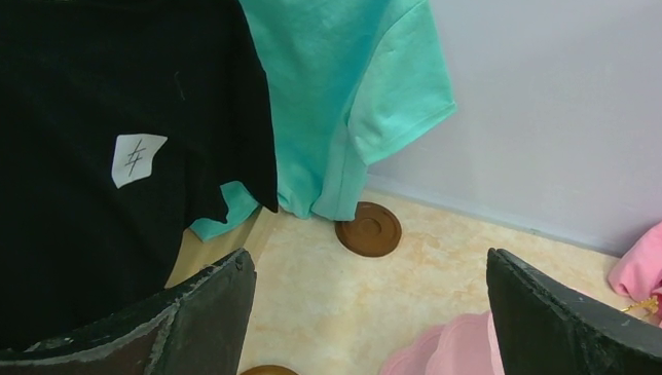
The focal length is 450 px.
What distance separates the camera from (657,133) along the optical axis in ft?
2.12

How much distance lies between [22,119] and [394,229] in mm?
529

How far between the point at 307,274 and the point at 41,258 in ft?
1.13

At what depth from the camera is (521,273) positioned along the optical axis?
113 millimetres

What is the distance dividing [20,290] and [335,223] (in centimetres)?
43.3

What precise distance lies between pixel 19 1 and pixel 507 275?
0.32m

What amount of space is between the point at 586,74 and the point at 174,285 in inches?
25.54

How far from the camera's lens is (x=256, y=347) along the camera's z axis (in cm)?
55.9

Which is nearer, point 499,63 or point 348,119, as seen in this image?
point 348,119

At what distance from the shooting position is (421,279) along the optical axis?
0.67m

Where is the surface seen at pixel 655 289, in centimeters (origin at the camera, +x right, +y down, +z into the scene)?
(53.2, 16.7, 67.5)

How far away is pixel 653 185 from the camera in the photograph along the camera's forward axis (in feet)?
2.30

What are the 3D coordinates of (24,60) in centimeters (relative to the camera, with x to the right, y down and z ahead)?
(-19.3, -8.0, 29.9)

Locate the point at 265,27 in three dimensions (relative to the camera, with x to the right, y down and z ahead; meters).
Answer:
(-0.073, -0.183, 0.522)

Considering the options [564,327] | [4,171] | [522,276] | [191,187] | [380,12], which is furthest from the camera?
[191,187]

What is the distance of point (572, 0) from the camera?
56.5 centimetres

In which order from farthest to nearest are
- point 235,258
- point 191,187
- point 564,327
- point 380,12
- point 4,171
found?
point 191,187 > point 380,12 > point 4,171 > point 235,258 > point 564,327

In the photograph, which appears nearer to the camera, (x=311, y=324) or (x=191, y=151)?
(x=191, y=151)

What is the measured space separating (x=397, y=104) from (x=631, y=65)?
0.38m

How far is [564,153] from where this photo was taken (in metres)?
0.70

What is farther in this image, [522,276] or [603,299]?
[603,299]

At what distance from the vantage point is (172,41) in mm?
383

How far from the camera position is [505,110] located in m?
0.69
